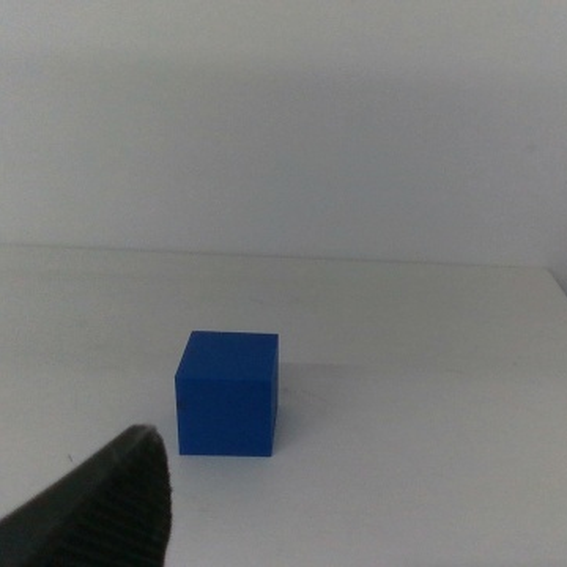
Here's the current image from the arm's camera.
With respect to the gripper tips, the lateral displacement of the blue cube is 7 cm left.
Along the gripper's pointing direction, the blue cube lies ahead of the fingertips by 23 cm.
